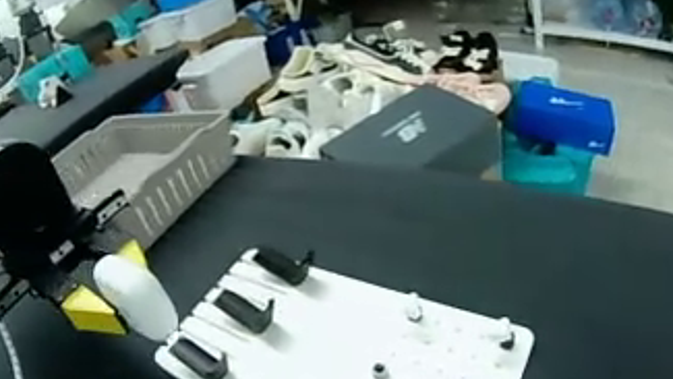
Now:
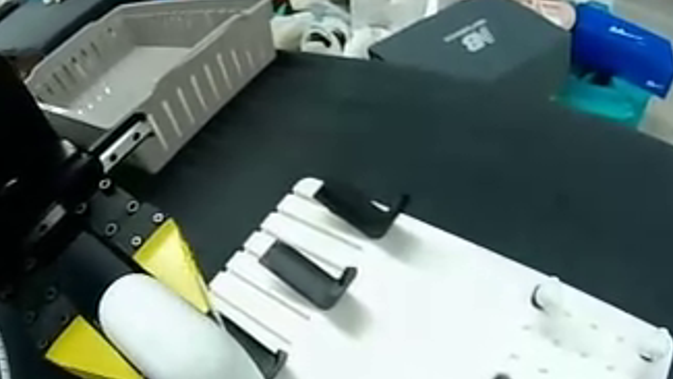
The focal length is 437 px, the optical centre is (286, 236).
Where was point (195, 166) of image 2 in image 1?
[172, 247]
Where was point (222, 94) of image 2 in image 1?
[193, 192]
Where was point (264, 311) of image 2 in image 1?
[215, 338]
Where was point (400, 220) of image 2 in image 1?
[312, 271]
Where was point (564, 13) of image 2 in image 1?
[499, 95]
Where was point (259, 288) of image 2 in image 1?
[213, 324]
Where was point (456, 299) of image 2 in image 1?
[351, 320]
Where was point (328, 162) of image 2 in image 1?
[270, 237]
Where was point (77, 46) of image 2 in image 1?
[77, 151]
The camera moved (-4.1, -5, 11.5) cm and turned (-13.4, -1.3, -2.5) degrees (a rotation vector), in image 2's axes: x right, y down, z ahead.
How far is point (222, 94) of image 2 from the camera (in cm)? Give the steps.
Match in image 1: (193, 192)
Lens distortion: too large to triangulate
Depth by eye: about 45.3 cm
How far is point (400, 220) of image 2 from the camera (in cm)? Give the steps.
Match in image 1: (312, 271)
Lens distortion: small
Corrected for the turn = (312, 271) rotated by (13.4, 1.3, 2.5) degrees = (323, 170)
Shift in x = 323 - 400 = -77 px
Pixels from centre = 323 - 286 = 37 px
Depth = (focal length * move right - pixels from centre * move ahead) / shift = (437 * (-4.1) - 37 * 11.5) / (-77) = (-1791.7 - 425.5) / (-77) = -2217.2 / (-77) = 28.8 cm
